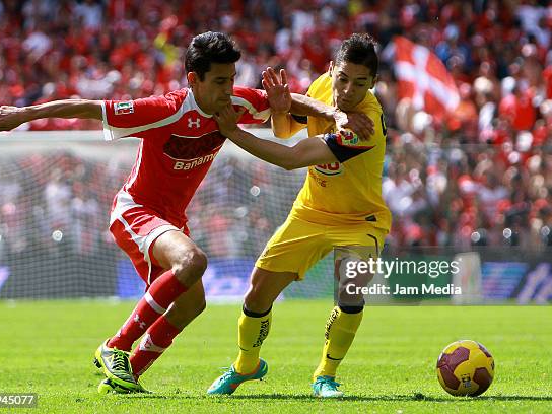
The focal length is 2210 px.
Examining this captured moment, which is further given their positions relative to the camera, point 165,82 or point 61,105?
point 165,82

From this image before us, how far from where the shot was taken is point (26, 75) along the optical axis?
4775 centimetres

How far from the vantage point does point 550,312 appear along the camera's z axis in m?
34.4

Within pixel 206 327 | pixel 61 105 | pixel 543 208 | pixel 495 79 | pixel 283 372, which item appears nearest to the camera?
pixel 61 105

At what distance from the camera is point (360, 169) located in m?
16.1

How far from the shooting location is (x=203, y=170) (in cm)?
1650

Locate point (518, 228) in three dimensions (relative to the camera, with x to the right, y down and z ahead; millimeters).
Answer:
(3854, 347, 35215)

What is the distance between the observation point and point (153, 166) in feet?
52.6

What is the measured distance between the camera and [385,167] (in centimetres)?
3781

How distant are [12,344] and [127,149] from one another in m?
13.6

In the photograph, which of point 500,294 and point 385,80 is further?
point 385,80

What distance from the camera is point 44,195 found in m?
38.8

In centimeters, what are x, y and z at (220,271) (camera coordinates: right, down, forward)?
(-94, 110, 3775)

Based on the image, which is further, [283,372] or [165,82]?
[165,82]

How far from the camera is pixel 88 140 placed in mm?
38503

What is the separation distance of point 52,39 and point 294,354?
2870cm

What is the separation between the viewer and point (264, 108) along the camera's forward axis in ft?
53.8

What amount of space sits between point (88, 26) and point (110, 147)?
12.8 meters

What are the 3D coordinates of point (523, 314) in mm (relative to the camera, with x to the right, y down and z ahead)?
(3791, 1643, 33934)

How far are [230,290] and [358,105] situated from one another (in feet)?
71.6

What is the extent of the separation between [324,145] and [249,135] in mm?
541

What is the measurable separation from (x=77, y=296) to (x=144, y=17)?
46.1 ft

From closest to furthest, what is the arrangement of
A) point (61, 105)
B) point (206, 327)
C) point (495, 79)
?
point (61, 105) < point (206, 327) < point (495, 79)
